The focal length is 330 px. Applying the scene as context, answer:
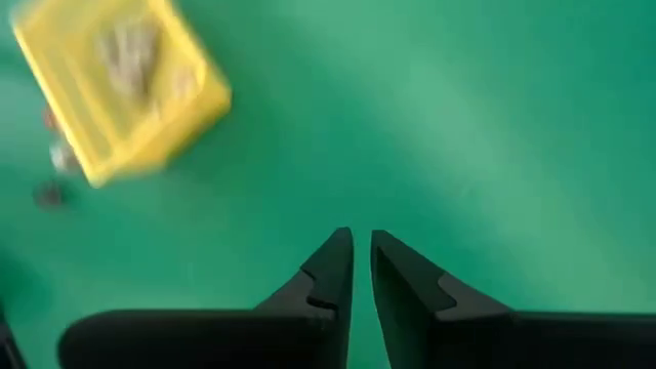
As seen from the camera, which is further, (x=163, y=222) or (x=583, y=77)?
(x=163, y=222)

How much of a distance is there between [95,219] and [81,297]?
0.077 m

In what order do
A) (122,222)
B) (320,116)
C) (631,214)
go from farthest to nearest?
(122,222)
(320,116)
(631,214)

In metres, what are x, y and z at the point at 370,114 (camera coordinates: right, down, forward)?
(0.029, -0.054, 0.244)

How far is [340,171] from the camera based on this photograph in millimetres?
247

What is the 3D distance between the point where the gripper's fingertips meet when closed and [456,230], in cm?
12.9

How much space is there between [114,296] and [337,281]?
1.067 ft

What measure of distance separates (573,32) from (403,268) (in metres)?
0.219

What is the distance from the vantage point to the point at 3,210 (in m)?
0.356

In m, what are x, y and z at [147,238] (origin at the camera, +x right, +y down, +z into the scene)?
(-0.169, 0.046, 0.302)

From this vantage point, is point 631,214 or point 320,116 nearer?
point 631,214

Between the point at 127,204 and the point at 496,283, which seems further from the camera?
the point at 127,204

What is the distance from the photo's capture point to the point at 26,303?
1.112 ft

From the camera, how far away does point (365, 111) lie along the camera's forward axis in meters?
0.245

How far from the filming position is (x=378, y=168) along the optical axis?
0.238m

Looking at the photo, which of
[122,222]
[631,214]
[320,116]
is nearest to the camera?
[631,214]

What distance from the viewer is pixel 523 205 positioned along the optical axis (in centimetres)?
20.5

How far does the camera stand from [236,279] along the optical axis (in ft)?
0.880

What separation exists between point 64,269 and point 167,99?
21.0cm

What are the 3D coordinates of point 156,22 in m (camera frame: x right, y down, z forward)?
(-0.150, -0.142, 0.282)

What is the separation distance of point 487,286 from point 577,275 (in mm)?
50

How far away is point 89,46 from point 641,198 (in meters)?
0.417

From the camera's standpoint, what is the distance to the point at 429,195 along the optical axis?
224 mm

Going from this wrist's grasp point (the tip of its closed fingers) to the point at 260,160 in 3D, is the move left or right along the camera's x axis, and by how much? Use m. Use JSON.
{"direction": "left", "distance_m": 0.067}

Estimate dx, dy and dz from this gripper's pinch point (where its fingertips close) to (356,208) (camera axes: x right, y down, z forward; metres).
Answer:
(0.007, -0.003, 0.131)

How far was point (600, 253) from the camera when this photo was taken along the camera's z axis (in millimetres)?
189

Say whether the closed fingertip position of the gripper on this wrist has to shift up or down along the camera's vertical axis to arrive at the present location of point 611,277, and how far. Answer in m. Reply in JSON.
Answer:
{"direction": "down", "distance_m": 0.032}
